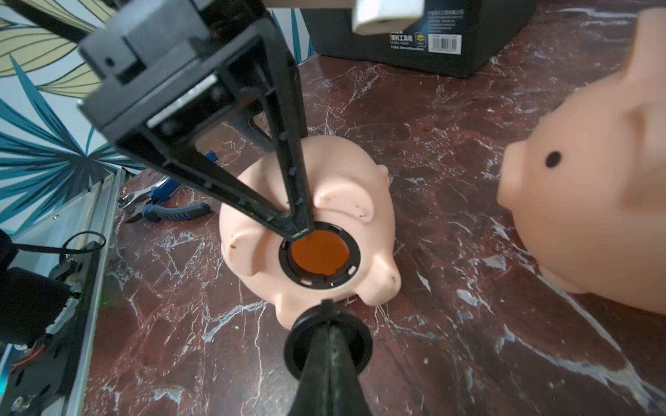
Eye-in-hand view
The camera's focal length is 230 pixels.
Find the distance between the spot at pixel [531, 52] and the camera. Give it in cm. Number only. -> 27.4
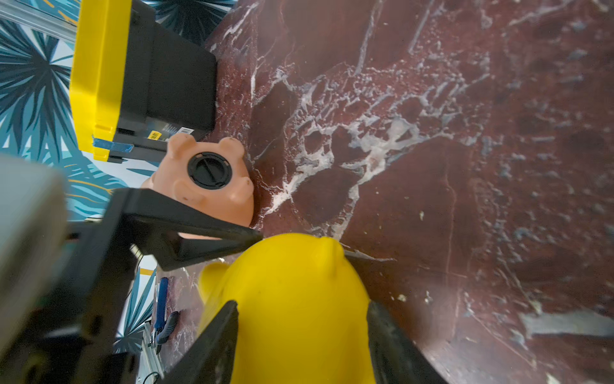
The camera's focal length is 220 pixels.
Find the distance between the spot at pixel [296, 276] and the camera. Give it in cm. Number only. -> 10.3
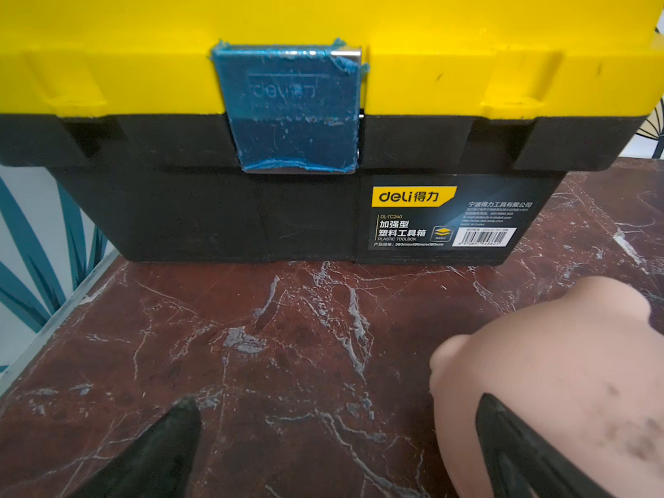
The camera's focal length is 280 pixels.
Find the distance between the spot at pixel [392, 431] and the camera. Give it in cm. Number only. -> 16.5
